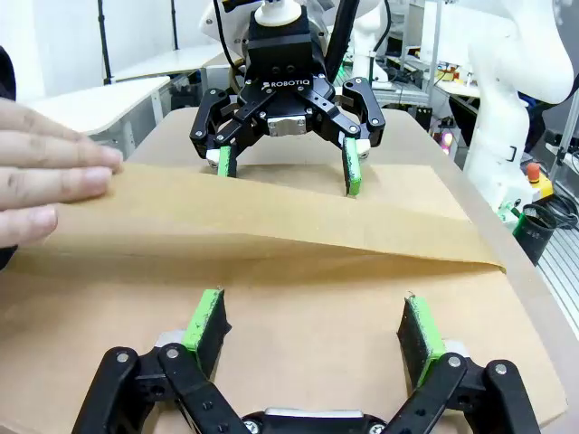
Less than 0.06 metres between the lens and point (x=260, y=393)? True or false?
false
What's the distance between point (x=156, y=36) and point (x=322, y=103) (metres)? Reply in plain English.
The real-world distance between point (x=156, y=36) and point (x=322, y=103) is approximately 2.603 metres.
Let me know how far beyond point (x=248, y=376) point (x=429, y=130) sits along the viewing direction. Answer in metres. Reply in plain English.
The depth of point (x=429, y=130) minus the depth of point (x=248, y=376) comes out to 1.489 metres.
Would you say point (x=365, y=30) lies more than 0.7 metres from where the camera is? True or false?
true
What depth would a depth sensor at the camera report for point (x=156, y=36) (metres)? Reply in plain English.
From the look of it, point (x=156, y=36) is 2.169 metres from the camera.
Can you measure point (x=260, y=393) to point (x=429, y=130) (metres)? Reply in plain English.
From point (x=260, y=393) to point (x=429, y=130) it is 1.776 metres.
